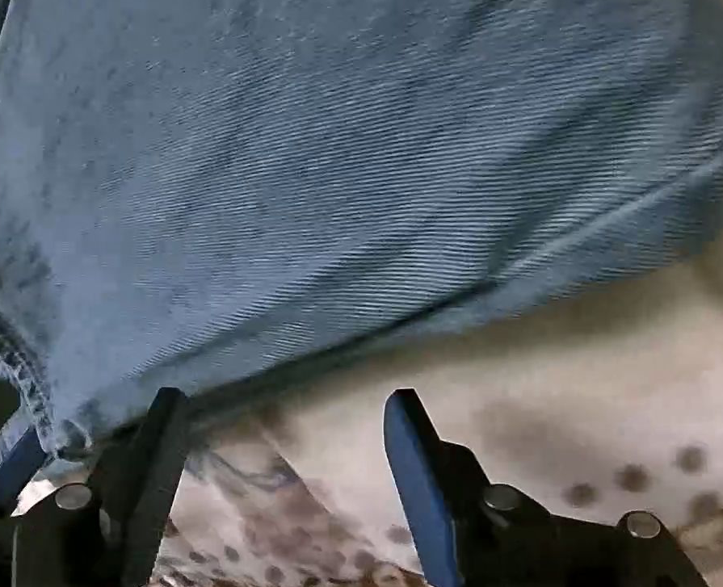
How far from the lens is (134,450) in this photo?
89 millimetres

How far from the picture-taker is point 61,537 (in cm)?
5.7

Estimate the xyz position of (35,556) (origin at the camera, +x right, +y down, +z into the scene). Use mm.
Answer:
(-44, 39, 52)

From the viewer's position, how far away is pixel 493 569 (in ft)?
0.208

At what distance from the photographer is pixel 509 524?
0.071 meters

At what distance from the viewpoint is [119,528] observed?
0.066 metres

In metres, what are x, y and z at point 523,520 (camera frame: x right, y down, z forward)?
(0.027, 0.036, 0.072)

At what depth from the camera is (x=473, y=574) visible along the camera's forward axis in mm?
63

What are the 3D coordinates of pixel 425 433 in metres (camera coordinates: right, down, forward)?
(0.013, 0.028, 0.097)

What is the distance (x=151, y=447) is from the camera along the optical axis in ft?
0.298

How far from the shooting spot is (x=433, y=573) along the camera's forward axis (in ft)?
0.241

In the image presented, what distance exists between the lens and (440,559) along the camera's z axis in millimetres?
72
